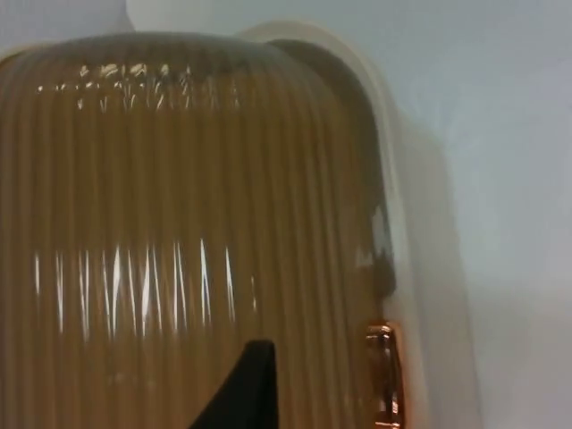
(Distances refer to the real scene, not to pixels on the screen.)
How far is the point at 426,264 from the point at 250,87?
0.17 m

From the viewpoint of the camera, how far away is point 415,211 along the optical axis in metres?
0.35

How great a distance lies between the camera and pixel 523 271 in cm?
31.6

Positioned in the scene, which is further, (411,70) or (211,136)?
(411,70)

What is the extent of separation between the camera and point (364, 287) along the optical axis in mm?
234

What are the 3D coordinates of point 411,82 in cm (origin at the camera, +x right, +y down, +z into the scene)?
(8.1, -9.4, 36.4)

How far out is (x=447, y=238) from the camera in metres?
0.34

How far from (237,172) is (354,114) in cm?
6.7

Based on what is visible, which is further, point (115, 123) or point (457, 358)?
point (457, 358)

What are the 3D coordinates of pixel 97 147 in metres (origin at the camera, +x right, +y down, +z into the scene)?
(-0.076, -0.031, 0.219)

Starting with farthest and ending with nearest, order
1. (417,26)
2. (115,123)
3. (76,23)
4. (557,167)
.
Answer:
(76,23), (417,26), (557,167), (115,123)

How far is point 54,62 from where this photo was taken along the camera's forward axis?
235 mm

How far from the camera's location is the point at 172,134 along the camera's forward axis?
0.730 feet

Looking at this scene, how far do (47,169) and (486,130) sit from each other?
24.6 centimetres

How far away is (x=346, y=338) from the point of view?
0.22m

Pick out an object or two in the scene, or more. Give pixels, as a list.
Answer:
- ribbed lid [179, 222]

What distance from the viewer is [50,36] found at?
51.8cm
